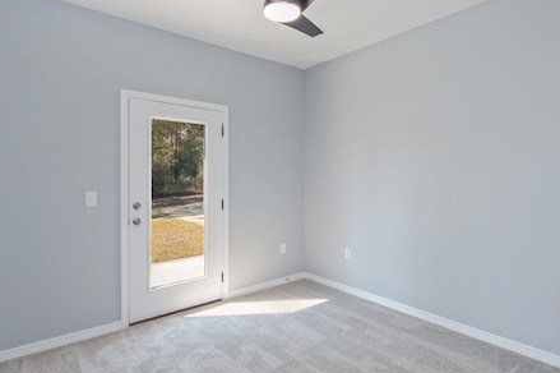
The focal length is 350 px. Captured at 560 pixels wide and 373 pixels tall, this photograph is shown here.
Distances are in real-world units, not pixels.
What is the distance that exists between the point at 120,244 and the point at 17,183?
2.83 feet

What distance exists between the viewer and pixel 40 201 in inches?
108

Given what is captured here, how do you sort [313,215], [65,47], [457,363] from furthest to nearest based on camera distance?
[313,215], [65,47], [457,363]

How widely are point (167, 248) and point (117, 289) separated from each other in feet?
1.71

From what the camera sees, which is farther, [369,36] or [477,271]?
[369,36]

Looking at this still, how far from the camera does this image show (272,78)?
4.06 metres

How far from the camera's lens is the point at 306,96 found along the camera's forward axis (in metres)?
4.31

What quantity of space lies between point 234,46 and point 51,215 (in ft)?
7.38

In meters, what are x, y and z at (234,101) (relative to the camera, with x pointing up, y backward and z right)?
(0.91, -3.77, -0.47)

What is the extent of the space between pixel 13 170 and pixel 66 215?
0.47m

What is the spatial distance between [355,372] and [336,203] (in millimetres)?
1962

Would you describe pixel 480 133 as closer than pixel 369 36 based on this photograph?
Yes

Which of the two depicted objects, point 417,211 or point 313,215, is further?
point 313,215

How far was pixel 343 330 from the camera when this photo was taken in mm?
2934

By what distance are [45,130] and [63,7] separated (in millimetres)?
973

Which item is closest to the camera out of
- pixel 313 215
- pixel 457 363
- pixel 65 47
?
pixel 457 363

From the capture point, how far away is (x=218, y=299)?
12.1 ft

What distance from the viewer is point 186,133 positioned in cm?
347

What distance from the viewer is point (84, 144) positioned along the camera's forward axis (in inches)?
115

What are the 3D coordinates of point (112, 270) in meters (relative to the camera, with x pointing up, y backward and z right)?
(-0.70, -3.09, -1.39)

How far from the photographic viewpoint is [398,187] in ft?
10.8

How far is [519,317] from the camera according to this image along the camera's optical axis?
96.6 inches

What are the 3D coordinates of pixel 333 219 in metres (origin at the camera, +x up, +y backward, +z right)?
(-0.37, -4.02, 0.64)
